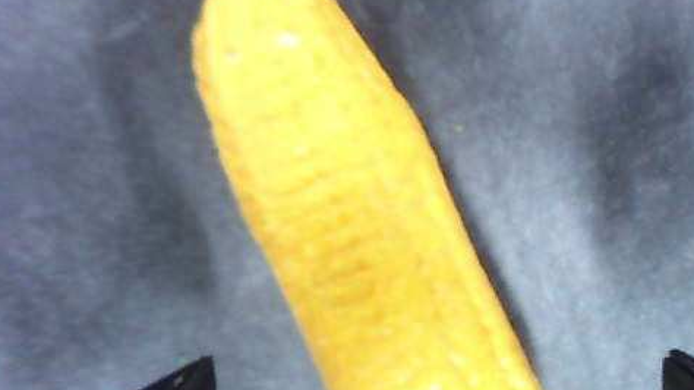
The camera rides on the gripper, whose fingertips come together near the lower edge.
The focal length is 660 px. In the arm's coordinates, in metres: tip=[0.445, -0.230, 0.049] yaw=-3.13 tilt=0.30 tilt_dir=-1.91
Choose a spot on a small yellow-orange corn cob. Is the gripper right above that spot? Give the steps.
Small yellow-orange corn cob: at (387, 285)
Spot straight below the gripper: (427, 341)
Offset right in the image ≈ -0.010 m
Offset up in the image ≈ 0.019 m
Image right, in the arm's axes = (cos(yaw), sin(yaw)) = (cos(-3.13), sin(-3.13)) = (-1.000, -0.012)
Image up, in the arm's axes = (-sin(yaw), cos(yaw)) = (0.012, -1.000)
Move = offset right × image right + offset up × image up = -0.010 × (-1.000, -0.012) + 0.019 × (0.012, -1.000) = (0.010, -0.019) m
Target = tip + move = (0.445, -0.230) + (0.010, -0.019) = (0.455, -0.249) m
Length of the move = √(0.010² + (-0.019)²) = 0.021 m
Lined up (within 0.02 m)? 0.021 ≥ 0.02, so no
